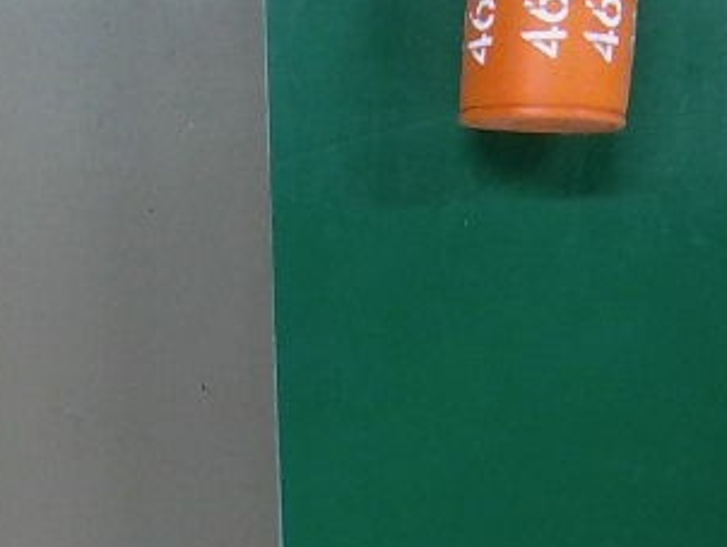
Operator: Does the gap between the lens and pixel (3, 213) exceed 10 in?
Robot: Yes
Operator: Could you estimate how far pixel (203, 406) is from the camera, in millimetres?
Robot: 410 mm
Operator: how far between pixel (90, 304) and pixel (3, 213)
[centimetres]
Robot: 4.6 cm
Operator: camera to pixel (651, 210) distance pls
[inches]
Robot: 13.5 in
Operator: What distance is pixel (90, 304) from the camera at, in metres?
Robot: 0.407 m
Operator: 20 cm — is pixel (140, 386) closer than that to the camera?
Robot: No
